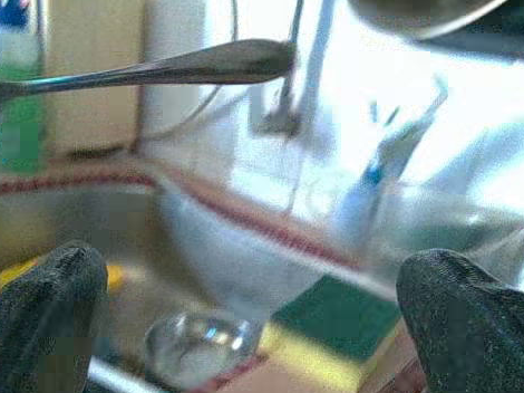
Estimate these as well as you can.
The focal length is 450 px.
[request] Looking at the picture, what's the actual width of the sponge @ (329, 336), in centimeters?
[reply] My estimate is 6.8 cm.
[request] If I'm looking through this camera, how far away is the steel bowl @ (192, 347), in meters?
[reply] Around 0.535 m.
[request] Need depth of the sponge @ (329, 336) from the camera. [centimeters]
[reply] Roughly 27.9 cm.
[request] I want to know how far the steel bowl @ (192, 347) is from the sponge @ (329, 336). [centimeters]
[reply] ~28.3 cm
